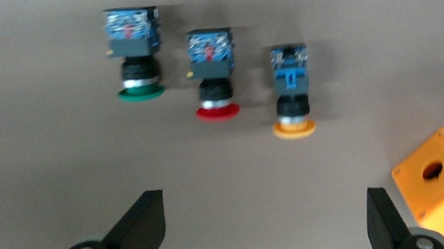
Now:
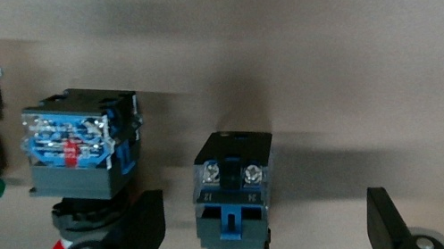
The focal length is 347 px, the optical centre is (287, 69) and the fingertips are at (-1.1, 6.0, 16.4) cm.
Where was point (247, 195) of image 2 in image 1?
[298, 63]
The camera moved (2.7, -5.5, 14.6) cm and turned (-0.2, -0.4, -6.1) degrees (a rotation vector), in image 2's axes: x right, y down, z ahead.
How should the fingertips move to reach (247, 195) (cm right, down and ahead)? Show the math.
In image 1: (298, 63)
Lens distortion: small
Without the rotation = (298, 63) rotated by (0.2, 0.4, 6.1) degrees = (301, 63)
Shift in y = 63 - 195 = -132 px
Pixels from centre = 63 - 69 = -6 px
Depth = (focal length · move down - pixels from centre · move ahead) / shift = (347 · (-5.5) - (-6) · 14.6) / (-132) = (-1908.5 - (-87.6)) / (-132) = -1820.9 / (-132) = 13.8 cm
Right of the camera = (x - centre x) · depth / focal length = (247 - 287) · 13.8 / 347 = -1.6 cm
Down from the camera = (y - centre y) · depth / focal length = (195 - 69) · 13.8 / 347 = 5.0 cm
Offset = (right, down, depth) - fingertips = (-1.6, 5.0, 13.8) - (-1.1, 6.0, 16.4) = (-0.5, -1.0, -2.6) cm
Between the fingers? maybe
